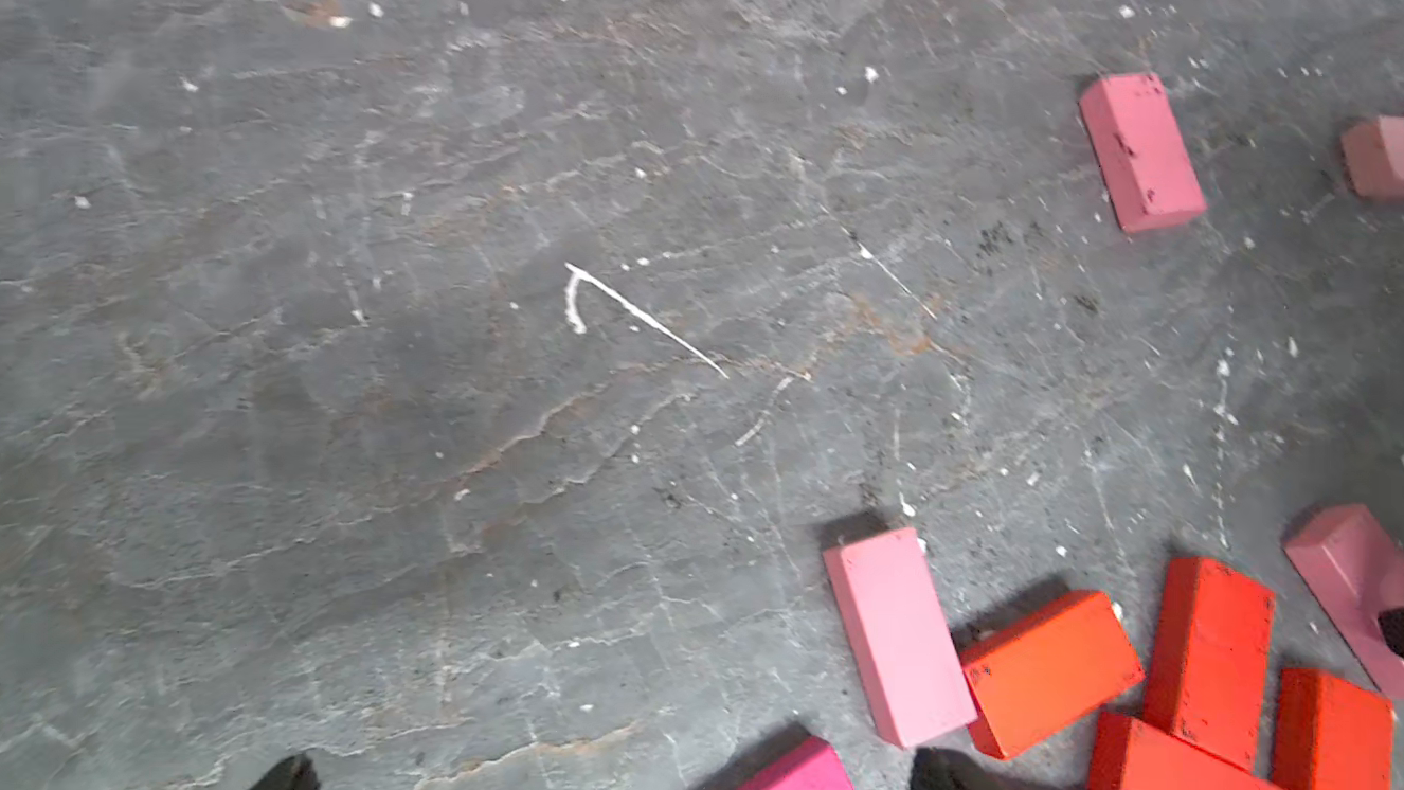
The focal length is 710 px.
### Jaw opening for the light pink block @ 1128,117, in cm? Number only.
3.3

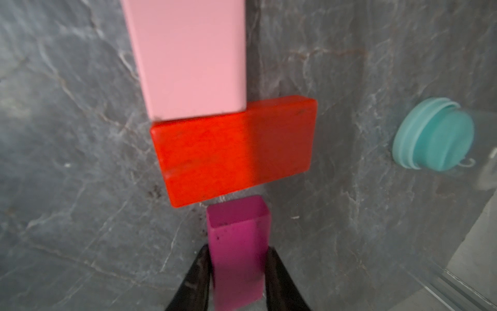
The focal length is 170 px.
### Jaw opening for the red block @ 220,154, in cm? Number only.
2.7

